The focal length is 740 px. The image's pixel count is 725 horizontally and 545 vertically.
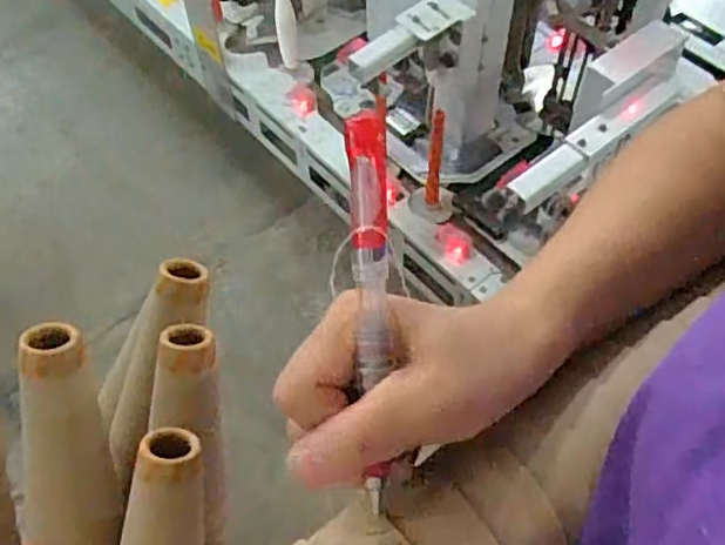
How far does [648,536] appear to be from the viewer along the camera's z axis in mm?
249

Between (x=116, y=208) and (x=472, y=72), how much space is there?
117.2cm

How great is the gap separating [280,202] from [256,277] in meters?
0.174

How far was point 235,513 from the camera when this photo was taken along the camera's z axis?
132.3 cm

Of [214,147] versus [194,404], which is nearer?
[194,404]

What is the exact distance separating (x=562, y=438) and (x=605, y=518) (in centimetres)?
3.5

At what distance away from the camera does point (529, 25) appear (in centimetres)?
123.0

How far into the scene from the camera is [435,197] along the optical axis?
1239 millimetres

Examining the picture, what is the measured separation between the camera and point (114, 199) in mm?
1979

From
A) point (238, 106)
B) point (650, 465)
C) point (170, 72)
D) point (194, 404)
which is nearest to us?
point (650, 465)

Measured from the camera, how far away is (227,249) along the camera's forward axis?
5.384ft

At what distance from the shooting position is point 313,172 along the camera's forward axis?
1.378m

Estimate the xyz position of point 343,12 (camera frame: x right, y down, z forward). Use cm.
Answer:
(-4.0, -53.5, 151.9)

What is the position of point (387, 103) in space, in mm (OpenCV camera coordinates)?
(45, -304, 1330)

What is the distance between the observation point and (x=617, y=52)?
3.359ft

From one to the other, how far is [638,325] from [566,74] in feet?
3.583

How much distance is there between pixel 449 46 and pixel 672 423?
0.969 meters

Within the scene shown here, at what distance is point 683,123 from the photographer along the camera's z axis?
1.218 feet

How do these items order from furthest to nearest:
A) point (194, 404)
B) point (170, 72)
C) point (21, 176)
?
point (21, 176) > point (170, 72) > point (194, 404)

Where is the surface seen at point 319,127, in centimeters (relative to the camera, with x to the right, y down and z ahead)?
(-7.8, -26.3, 133.6)

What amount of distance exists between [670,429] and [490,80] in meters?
1.044

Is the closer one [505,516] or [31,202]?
[505,516]

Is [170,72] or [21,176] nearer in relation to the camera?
[170,72]
